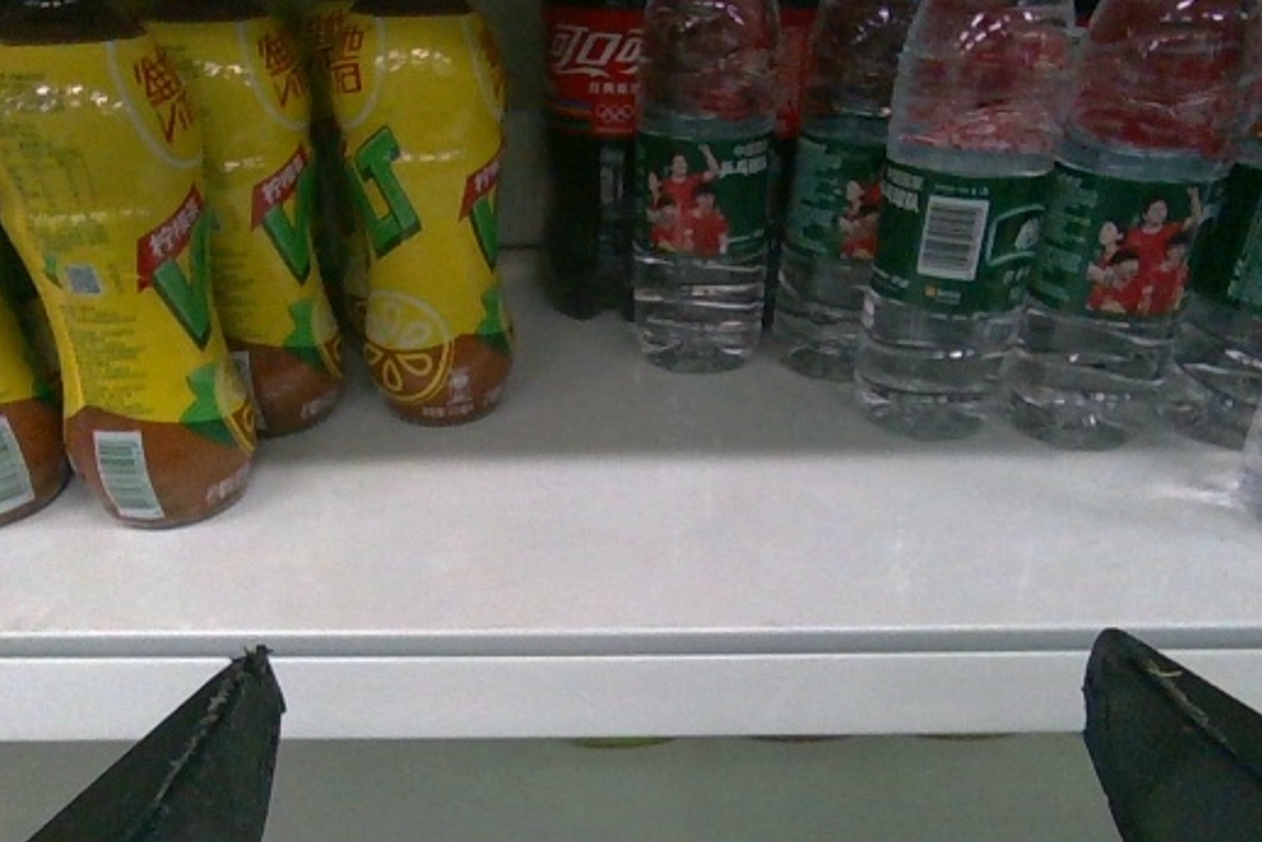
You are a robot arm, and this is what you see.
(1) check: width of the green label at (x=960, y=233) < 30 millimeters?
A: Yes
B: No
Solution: B
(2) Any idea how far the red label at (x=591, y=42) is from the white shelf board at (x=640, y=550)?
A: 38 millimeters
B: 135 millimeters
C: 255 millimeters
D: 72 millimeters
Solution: C
